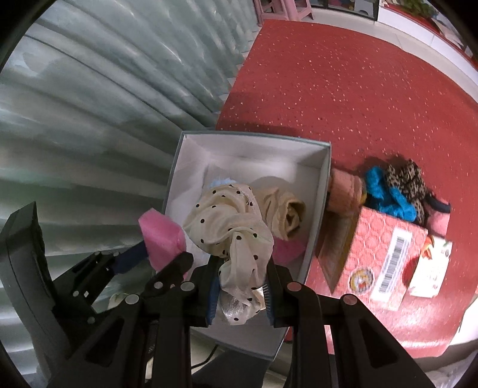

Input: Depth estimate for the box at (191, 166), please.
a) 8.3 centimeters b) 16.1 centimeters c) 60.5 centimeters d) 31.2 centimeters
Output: d)
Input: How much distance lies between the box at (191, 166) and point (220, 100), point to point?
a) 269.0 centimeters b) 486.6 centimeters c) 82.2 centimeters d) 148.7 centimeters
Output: c)
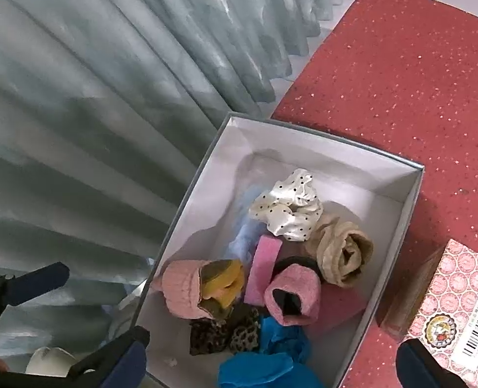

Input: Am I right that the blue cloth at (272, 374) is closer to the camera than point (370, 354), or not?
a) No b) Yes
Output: b)
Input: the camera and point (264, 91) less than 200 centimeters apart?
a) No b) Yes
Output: b)
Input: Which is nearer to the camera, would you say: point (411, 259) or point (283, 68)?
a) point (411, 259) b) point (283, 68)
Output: a)
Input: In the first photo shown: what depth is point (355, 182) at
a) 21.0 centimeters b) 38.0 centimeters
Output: a)
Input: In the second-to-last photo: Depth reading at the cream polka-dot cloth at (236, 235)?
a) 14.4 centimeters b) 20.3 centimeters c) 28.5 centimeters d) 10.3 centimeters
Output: d)
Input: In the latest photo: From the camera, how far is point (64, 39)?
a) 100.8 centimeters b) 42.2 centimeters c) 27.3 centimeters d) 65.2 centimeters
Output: b)
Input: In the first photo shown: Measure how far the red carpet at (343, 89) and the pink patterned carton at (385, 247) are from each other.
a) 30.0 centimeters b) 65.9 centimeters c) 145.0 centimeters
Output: a)
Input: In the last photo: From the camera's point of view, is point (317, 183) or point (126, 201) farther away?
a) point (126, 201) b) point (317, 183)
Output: a)
